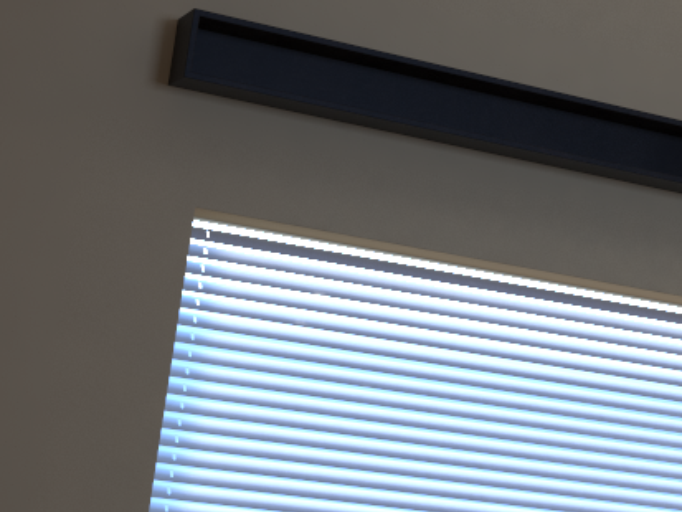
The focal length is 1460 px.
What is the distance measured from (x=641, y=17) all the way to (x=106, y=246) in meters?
2.11

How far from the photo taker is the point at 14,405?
4.49 meters

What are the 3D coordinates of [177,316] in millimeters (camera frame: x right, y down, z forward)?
(-524, 194, 4678)

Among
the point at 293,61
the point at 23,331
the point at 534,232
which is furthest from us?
the point at 534,232

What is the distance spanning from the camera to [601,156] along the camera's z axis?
5.20 m

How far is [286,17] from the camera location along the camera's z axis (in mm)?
4825

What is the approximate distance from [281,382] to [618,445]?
1.41 m

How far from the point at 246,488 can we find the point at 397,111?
141 centimetres

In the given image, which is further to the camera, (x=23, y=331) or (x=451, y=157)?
(x=451, y=157)

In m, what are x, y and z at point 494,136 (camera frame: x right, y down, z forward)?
(0.53, -0.41, 5.05)

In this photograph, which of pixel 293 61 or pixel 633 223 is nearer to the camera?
pixel 293 61

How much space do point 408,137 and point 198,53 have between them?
2.55 feet

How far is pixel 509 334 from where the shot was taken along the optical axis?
5.50 m

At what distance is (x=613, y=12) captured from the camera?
5261 millimetres

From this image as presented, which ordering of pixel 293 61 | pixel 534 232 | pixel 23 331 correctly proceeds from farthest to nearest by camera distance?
pixel 534 232 → pixel 293 61 → pixel 23 331

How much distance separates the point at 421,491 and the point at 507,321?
714mm

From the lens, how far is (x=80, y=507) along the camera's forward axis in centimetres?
456

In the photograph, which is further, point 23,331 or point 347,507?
point 347,507

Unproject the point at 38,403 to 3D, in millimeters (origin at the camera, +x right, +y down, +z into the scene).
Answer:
(-940, 460, 4517)

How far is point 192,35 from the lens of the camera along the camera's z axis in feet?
14.8

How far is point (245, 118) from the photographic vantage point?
477cm

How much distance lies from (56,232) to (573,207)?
5.99 feet

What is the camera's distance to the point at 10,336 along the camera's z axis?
4.49 meters
